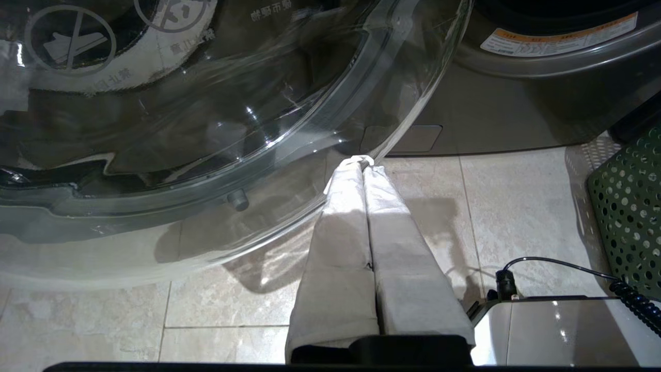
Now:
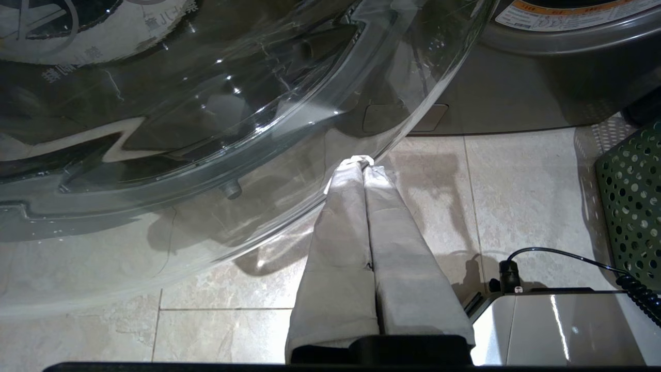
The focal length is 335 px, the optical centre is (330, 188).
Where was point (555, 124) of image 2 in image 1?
[546, 144]
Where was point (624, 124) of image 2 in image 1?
[612, 143]
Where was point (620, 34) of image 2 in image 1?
[596, 59]
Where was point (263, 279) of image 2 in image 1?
[267, 296]
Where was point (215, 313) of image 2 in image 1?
[219, 331]
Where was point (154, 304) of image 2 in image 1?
[159, 322]
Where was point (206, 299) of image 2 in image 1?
[210, 317]
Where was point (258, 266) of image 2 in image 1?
[262, 284]
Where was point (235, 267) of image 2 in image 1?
[239, 285]
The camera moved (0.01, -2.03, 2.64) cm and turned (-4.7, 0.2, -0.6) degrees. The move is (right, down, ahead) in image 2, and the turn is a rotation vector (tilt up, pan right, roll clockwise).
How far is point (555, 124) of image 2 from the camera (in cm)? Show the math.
In image 1: (546, 144)
Lens distortion: small
With the camera's turn undone = (546, 144) rotated by (4.7, -0.2, 0.6) degrees = (548, 118)
Parallax in x = 548 - 555 = -7 px, too small to triangulate
Depth ≈ 76.3 cm
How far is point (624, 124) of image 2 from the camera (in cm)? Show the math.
In image 1: (612, 143)
Lens distortion: small
With the camera's turn undone = (612, 143) rotated by (4.7, -0.2, 0.6) degrees = (615, 118)
Parallax in x = 615 - 624 = -9 px, too small to triangulate
Depth ≈ 79.2 cm
